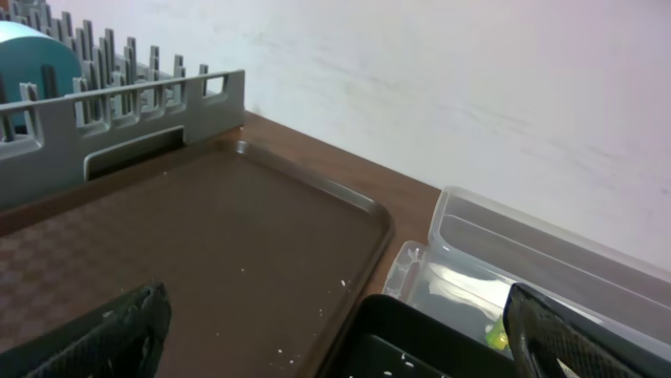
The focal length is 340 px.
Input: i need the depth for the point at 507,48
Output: The depth is 496 mm.
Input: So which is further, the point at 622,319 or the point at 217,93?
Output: Probably the point at 217,93.
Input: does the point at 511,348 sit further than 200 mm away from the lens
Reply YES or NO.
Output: NO
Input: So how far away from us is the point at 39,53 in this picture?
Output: It's about 368 mm away.
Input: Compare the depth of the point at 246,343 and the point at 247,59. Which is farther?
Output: My answer is the point at 247,59.
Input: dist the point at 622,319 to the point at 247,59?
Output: Looks like 676 mm.
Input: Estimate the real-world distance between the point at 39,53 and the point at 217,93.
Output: ~217 mm
